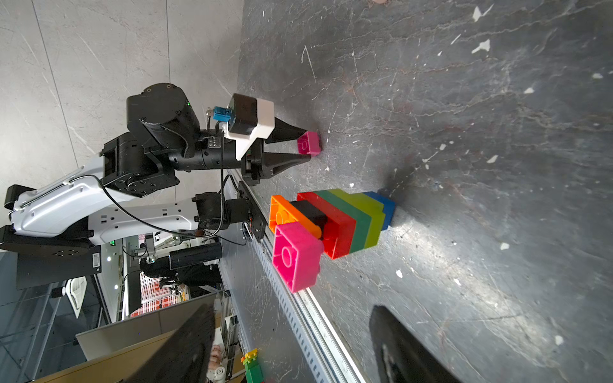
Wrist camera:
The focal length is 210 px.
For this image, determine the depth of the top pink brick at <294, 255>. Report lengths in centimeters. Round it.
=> 15 centimeters.
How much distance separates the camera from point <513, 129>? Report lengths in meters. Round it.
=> 0.16 meters.
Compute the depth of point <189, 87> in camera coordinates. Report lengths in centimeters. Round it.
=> 67 centimeters.
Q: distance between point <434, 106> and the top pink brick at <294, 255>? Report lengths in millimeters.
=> 180 millimeters.
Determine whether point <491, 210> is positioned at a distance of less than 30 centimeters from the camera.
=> Yes.
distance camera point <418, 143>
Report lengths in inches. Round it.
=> 8 inches.
